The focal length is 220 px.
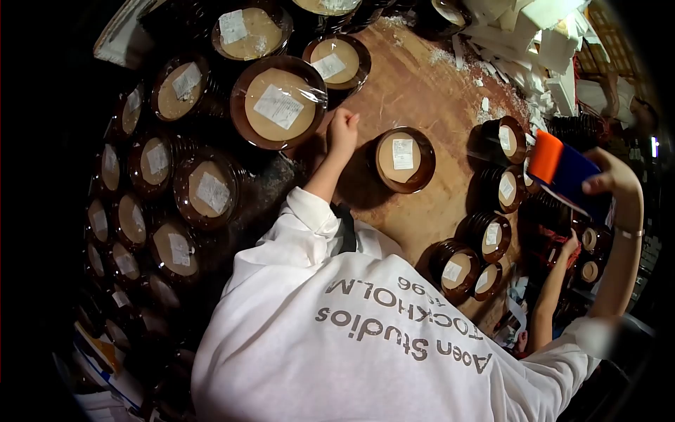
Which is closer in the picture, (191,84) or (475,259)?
(191,84)

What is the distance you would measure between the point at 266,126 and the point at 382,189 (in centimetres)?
35.9

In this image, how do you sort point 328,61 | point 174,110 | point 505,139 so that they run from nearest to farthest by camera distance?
point 174,110
point 328,61
point 505,139

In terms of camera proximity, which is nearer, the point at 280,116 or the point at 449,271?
the point at 280,116

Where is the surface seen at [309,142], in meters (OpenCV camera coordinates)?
(-0.098, -0.175, 0.516)

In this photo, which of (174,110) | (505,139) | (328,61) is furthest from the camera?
(505,139)

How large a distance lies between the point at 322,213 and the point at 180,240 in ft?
1.007

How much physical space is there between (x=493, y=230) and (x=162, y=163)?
2.893 ft

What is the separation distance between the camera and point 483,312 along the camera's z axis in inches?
30.80

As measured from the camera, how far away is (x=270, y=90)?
282mm

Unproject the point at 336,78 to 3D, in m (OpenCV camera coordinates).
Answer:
(-0.025, -0.288, 0.400)

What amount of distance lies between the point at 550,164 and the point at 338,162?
32.9cm

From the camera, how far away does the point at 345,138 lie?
1.260 ft

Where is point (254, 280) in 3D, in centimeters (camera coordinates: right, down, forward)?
(-9.3, 6.7, 19.4)

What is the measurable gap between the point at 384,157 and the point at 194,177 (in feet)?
1.280

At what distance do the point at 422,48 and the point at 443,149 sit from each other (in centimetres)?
33.6

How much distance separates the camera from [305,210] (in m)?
0.313

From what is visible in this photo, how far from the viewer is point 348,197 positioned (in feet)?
1.852

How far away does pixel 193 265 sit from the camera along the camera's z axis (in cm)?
35.3

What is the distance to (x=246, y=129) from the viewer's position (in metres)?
0.282

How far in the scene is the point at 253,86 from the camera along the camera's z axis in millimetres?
260

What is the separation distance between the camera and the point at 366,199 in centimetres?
57.6

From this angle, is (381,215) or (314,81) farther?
(381,215)
